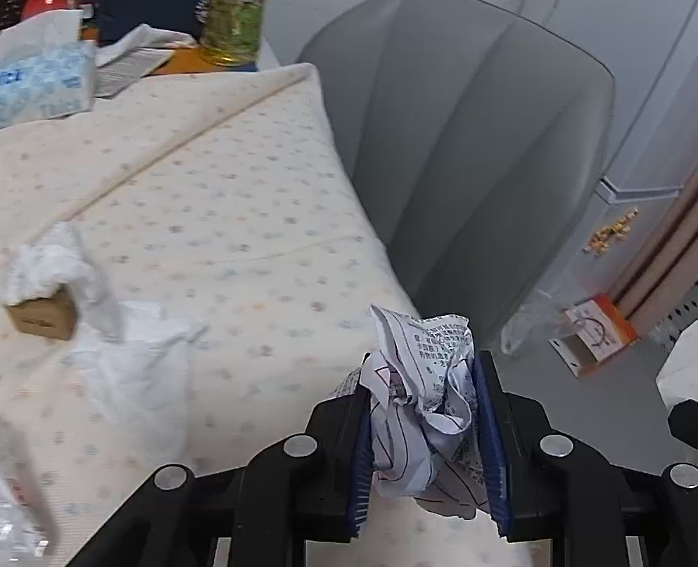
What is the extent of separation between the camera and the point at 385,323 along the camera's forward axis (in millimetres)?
115

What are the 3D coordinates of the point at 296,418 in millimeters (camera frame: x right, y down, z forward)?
(-30, 73, 225)

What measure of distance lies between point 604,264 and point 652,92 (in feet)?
1.904

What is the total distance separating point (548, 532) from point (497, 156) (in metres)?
0.531

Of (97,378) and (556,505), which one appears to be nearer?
(556,505)

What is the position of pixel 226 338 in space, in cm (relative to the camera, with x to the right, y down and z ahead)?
(-7.4, 3.3, 25.2)

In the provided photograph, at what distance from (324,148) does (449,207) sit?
0.792 ft

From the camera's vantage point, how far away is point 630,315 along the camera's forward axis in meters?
1.294

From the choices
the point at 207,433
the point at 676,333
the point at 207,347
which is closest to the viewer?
the point at 207,433

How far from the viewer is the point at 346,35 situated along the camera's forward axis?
568 mm

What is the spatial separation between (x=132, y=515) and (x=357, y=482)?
0.043 metres

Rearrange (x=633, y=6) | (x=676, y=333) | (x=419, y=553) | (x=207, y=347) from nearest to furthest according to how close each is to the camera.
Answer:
(x=419, y=553) < (x=207, y=347) < (x=633, y=6) < (x=676, y=333)

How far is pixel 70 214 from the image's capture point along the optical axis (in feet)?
0.924

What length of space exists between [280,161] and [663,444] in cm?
140.5

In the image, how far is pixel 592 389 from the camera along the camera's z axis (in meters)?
1.177

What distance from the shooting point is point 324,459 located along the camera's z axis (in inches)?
3.14

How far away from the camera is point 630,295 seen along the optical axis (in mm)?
1269

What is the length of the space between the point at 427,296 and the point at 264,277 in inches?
15.89

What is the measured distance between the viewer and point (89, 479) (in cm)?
17.5

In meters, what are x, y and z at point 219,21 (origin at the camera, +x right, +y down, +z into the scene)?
(-0.184, -0.332, 0.474)

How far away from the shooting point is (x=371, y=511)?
0.197 m

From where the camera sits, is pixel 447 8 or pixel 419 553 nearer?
pixel 419 553

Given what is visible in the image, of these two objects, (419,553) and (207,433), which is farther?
(207,433)
